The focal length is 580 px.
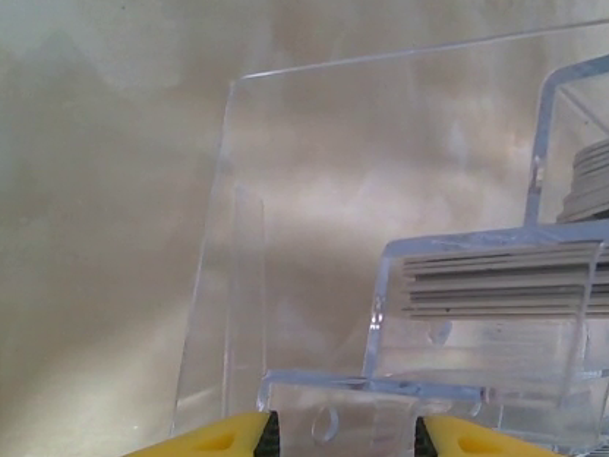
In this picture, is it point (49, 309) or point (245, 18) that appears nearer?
point (49, 309)

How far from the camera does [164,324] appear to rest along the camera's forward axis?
0.11 meters

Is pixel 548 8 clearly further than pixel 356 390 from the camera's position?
Yes

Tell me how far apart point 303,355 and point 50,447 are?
61mm

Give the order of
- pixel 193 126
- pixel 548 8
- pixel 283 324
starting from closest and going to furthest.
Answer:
pixel 193 126 < pixel 283 324 < pixel 548 8

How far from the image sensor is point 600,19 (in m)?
0.27

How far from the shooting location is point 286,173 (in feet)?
0.44

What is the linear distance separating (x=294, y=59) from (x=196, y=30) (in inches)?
1.04

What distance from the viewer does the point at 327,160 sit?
14.3 cm

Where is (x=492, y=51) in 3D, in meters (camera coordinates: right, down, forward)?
(0.066, -0.062, 0.198)

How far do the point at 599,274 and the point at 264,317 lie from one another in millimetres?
79

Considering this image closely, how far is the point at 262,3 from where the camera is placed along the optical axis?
0.410 feet

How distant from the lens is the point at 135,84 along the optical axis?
0.348ft

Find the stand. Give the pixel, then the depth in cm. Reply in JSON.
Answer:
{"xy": [352, 441], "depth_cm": 10.0}

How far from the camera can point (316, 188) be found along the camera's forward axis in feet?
0.46

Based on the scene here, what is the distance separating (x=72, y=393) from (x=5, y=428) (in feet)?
0.04

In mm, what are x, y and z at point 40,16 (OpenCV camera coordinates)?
(-42, -33, 94)

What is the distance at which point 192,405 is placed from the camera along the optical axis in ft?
0.39
